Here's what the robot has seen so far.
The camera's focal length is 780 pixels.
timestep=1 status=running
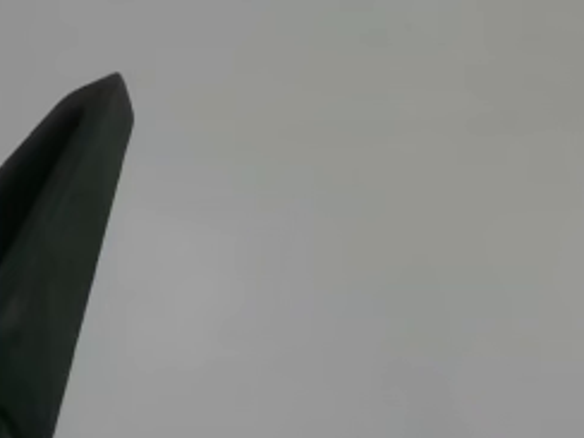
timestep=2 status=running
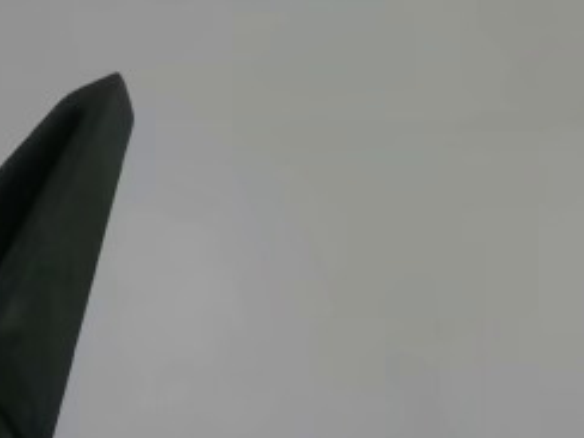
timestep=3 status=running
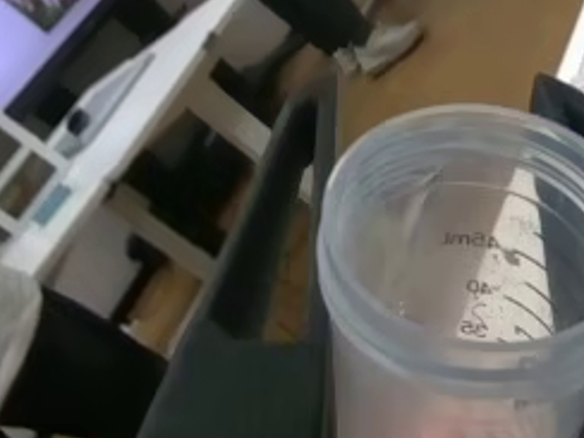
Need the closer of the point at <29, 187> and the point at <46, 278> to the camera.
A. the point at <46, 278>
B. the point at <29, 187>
A.
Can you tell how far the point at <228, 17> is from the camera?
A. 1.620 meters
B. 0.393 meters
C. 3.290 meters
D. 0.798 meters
A.
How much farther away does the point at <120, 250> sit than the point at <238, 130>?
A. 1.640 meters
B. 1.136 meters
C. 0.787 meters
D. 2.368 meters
A.
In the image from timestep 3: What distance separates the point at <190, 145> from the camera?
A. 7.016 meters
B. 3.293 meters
B.
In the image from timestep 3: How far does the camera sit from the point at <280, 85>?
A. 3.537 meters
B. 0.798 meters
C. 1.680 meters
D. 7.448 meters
A.
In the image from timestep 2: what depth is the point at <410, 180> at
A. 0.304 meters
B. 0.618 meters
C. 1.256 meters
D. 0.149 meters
A.
